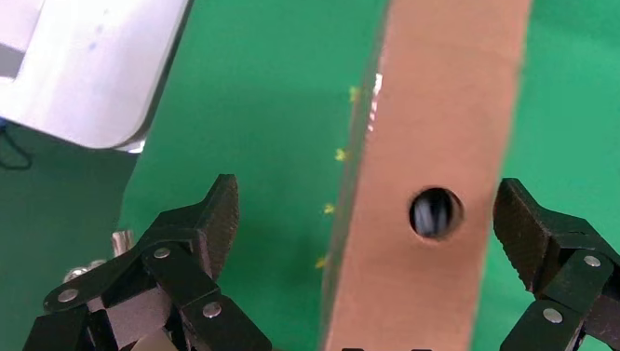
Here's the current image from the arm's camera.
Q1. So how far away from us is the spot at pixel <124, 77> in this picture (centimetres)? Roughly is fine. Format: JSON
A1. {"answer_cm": 77}

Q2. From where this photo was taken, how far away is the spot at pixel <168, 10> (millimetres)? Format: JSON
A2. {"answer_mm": 767}

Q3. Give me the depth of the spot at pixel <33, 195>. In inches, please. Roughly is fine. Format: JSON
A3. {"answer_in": 44}

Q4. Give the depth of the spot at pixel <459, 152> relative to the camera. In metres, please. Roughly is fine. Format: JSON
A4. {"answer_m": 0.16}

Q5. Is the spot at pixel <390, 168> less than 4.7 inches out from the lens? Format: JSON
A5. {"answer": false}

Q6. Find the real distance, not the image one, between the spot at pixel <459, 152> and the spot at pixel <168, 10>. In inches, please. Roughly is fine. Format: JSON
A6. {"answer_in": 30}

